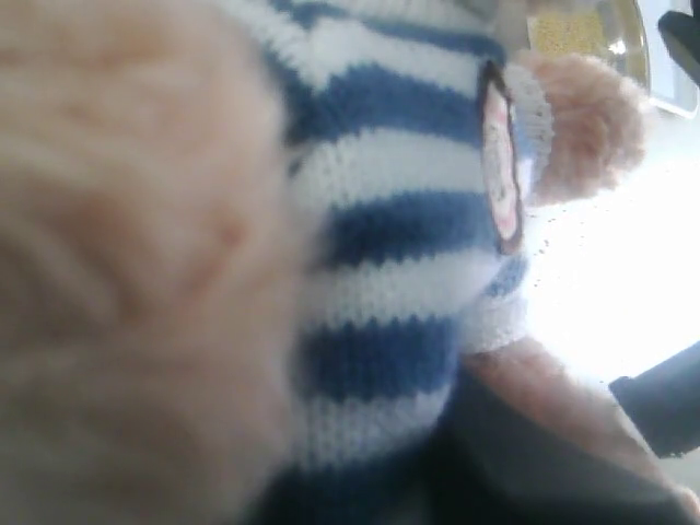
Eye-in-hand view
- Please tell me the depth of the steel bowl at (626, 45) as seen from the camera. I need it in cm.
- It's roughly 32.8 centimeters from the lens.
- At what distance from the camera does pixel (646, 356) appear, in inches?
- The depth is 18.1 inches.
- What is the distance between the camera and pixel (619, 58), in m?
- The depth is 0.329 meters.
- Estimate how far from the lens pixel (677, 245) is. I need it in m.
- The camera is 0.516 meters from pixel (677, 245).
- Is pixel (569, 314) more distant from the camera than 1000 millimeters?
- Nope.
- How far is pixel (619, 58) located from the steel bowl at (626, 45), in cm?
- About 0.8 centimeters.
